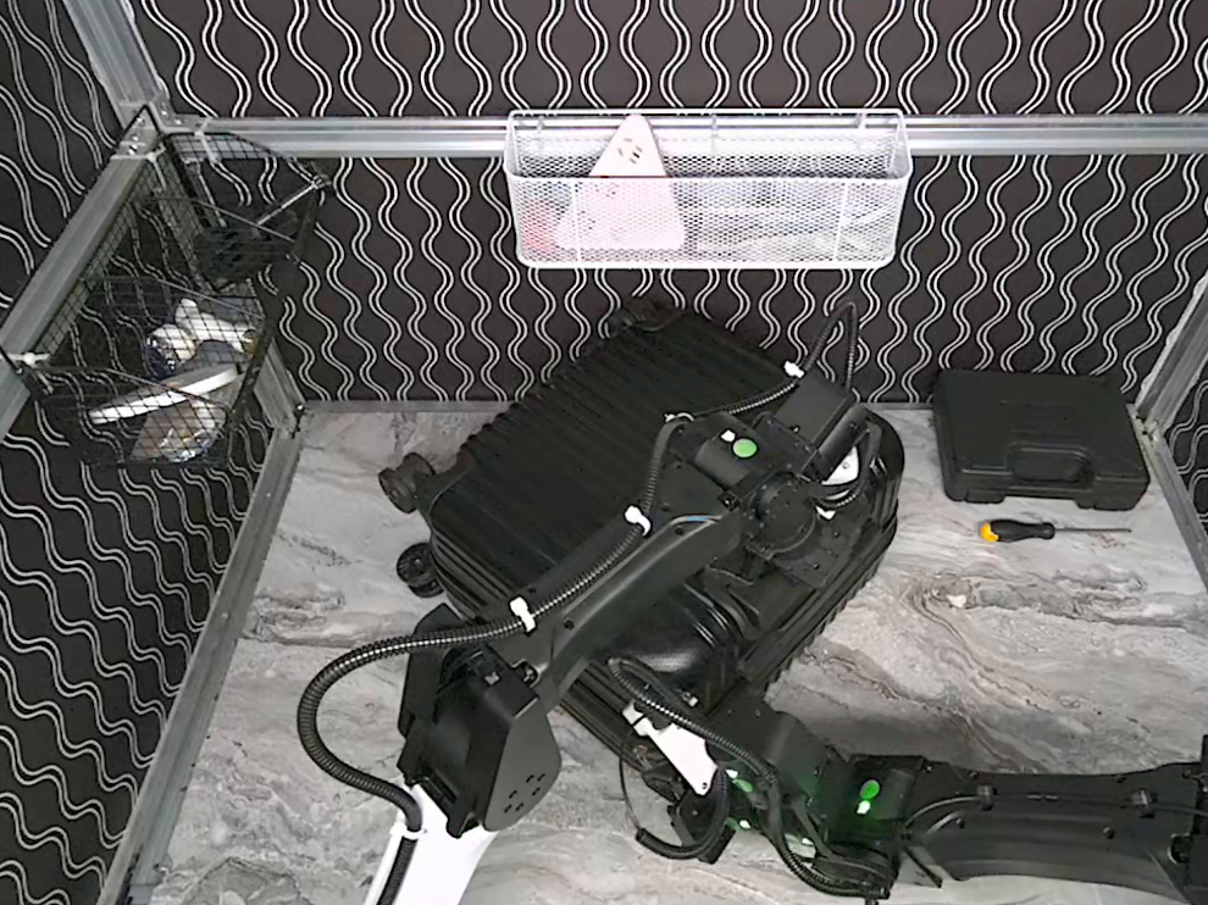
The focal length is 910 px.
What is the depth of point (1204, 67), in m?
0.914
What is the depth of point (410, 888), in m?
0.595
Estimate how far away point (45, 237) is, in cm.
80.4
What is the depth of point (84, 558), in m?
0.854
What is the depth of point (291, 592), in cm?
104.6
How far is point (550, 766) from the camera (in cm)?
55.3
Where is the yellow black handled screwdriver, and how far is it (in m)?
(995, 529), 1.077 m
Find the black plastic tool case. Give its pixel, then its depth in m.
(1057, 437), 1.126 m
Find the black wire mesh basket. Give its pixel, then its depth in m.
(151, 343), 0.855 m
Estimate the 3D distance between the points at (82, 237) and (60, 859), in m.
0.559
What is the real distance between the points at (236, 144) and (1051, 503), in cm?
100.1
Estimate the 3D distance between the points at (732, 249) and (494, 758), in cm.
59.3
